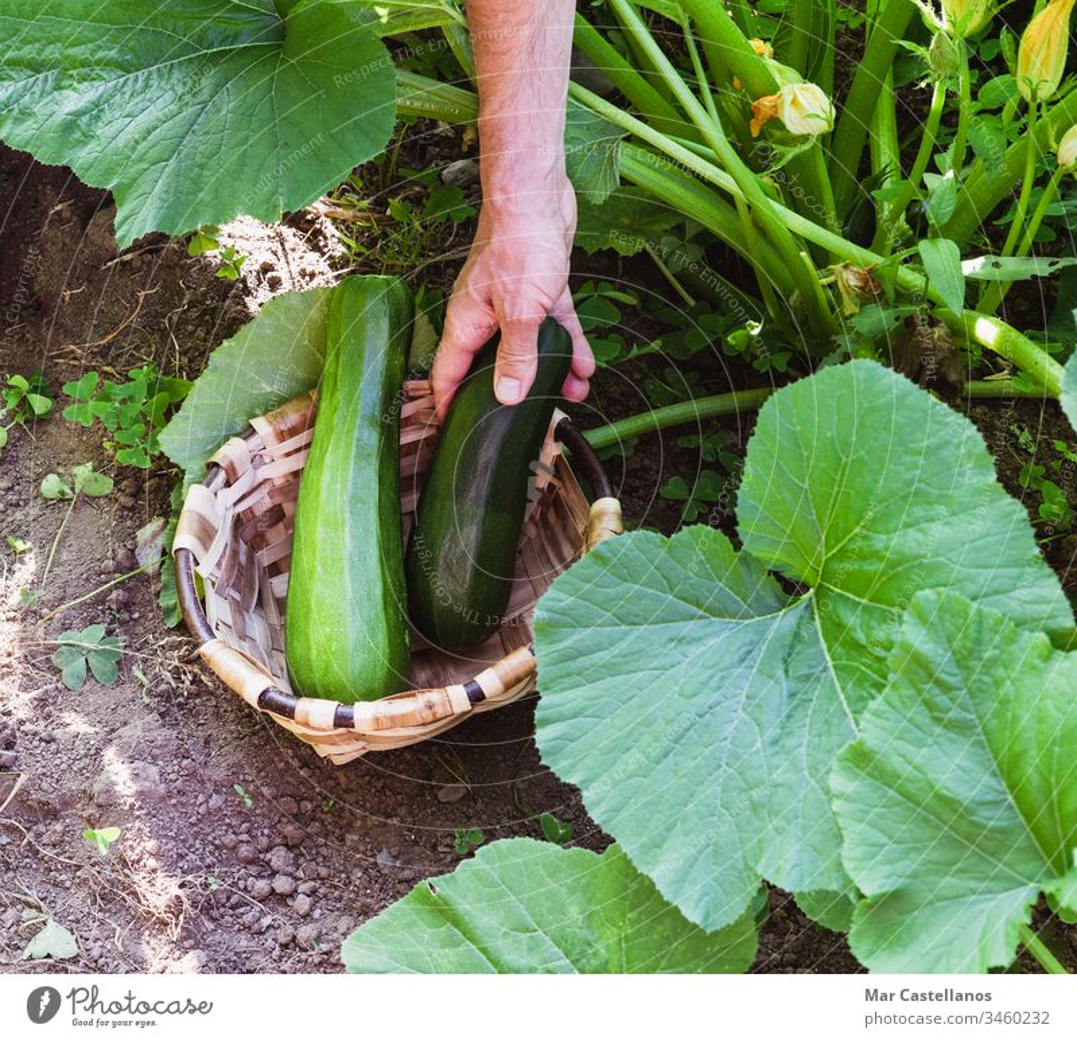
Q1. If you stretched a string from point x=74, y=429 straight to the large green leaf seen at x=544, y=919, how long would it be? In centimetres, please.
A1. ~56.7 cm

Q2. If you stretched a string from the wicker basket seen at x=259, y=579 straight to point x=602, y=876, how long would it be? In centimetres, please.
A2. ~37.2 cm

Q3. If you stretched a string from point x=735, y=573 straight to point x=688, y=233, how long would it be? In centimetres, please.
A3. ~35.0 cm

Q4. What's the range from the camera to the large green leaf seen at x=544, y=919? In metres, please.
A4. ~1.084 m

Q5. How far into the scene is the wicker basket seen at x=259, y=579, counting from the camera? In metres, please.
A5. ~1.309 m

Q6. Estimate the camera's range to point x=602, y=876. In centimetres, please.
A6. ~108.8 cm

